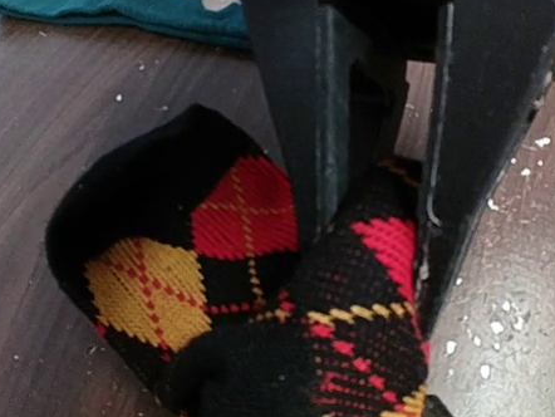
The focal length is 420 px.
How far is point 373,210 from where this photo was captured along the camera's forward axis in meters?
0.082

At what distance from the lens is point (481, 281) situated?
12.3cm

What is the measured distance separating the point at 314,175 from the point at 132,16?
17.1cm

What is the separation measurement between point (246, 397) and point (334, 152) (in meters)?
0.050

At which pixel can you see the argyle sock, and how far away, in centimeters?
(178, 264), 11.8 centimeters

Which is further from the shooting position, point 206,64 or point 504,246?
point 206,64

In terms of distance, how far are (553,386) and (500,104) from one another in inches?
3.74

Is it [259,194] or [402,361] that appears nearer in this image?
[402,361]

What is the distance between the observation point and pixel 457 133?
6.8 cm

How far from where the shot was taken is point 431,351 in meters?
0.113

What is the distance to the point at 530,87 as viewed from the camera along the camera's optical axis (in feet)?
0.189

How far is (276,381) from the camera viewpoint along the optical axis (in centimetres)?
6.7

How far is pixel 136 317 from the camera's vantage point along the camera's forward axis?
0.347 feet

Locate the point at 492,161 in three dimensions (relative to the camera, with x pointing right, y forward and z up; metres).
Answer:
(0.037, 0.066, 0.008)

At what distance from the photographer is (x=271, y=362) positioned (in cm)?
6.9

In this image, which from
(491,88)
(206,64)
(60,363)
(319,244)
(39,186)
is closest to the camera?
(491,88)

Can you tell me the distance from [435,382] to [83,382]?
0.105 m

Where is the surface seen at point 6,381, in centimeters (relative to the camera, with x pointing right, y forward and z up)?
(-9.1, 11.4, -5.7)
